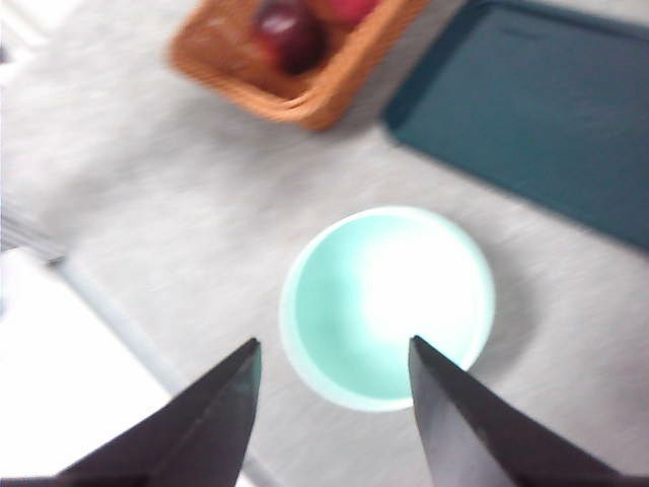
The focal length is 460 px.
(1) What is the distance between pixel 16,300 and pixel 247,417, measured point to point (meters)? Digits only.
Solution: 0.455
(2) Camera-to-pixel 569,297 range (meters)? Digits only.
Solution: 0.281
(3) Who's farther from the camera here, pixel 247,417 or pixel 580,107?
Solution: pixel 580,107
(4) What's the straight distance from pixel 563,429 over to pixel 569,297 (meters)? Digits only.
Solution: 0.077
